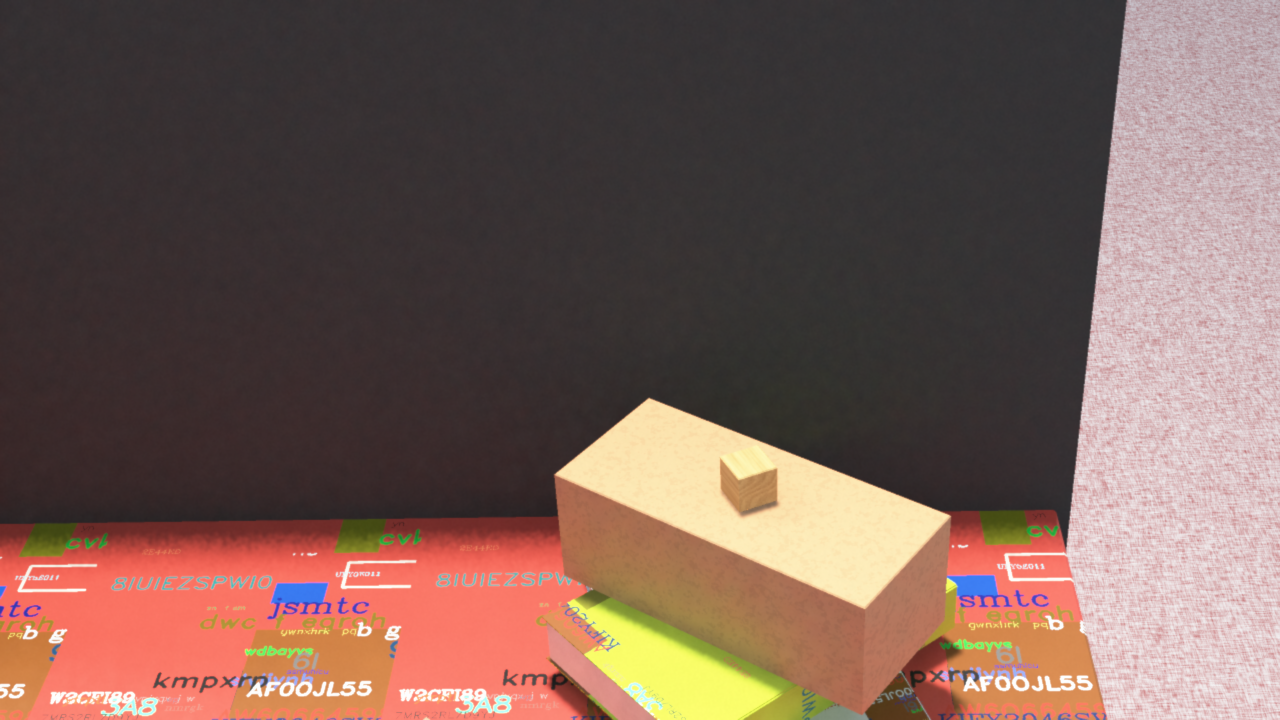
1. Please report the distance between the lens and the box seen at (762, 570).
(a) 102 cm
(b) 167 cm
(a) 102 cm
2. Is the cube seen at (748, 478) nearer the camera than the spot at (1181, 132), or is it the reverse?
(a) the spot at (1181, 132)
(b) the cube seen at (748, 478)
(b) the cube seen at (748, 478)
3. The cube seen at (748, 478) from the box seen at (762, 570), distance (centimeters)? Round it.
6 cm
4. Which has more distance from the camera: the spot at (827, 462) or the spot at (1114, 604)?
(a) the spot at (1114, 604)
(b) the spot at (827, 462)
(a) the spot at (1114, 604)
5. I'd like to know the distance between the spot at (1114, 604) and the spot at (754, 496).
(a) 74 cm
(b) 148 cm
(b) 148 cm
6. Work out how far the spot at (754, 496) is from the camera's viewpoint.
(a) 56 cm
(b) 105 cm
(b) 105 cm
